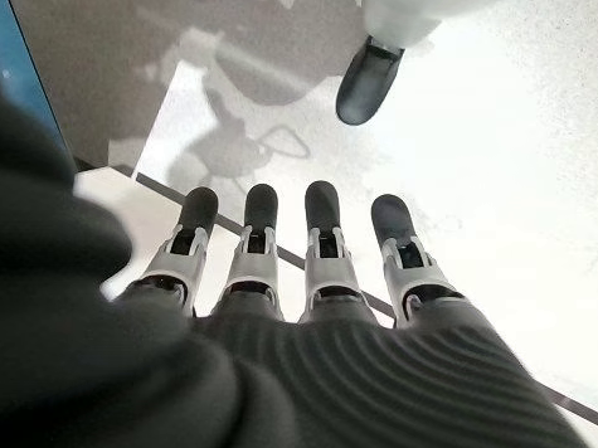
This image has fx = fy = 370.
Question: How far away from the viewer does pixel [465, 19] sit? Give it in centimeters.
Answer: 52.5

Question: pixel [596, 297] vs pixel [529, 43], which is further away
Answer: pixel [596, 297]

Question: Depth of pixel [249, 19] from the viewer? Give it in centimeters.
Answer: 54.5

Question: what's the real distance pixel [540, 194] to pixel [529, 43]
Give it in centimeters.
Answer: 21.1

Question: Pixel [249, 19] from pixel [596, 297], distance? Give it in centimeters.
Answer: 66.4

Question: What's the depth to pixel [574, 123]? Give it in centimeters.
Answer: 54.9

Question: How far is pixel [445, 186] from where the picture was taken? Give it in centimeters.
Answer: 58.8

